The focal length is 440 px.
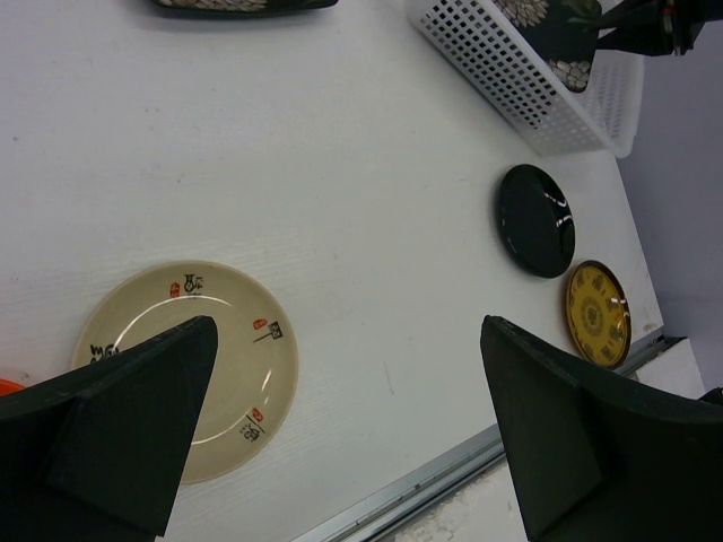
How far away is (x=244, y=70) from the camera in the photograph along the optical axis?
0.383 meters

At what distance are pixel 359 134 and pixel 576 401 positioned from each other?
1.301ft

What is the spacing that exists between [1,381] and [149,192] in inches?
5.91

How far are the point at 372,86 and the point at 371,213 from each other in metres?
0.142

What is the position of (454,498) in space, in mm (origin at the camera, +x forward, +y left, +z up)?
(418, -86, -212)

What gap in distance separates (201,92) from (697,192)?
73.5 centimetres

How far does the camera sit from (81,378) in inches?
3.56

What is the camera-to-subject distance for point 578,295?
0.593 metres

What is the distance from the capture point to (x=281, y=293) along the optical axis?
0.365 meters

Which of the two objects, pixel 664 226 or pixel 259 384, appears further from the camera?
pixel 664 226

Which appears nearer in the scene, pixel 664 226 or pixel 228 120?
pixel 228 120

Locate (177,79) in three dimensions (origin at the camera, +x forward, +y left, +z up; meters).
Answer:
(0.348, 0.149, 0.157)

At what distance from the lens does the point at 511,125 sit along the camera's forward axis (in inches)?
22.95

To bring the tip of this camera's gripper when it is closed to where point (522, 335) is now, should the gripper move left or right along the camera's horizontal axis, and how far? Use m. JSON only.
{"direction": "right", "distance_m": 0.048}

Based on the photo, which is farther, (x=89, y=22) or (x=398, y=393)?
(x=398, y=393)

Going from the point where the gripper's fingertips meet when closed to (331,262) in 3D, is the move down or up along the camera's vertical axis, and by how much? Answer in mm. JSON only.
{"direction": "up", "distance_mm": 29}

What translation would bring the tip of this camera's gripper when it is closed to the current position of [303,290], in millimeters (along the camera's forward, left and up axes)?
(226, 46, 5)

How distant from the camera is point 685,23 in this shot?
0.469 m

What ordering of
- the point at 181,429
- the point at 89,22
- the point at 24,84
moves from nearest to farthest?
the point at 181,429
the point at 24,84
the point at 89,22

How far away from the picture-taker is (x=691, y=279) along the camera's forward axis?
720mm

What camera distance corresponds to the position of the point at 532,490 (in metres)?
0.105

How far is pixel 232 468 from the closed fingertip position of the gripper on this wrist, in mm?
216

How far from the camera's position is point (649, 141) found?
71.9 cm

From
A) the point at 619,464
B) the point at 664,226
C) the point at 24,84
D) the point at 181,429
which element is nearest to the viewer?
the point at 619,464

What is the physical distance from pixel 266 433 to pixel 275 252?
143 mm

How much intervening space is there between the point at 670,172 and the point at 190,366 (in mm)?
819

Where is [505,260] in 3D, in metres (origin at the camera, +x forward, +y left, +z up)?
(0.527, -0.169, 0.020)
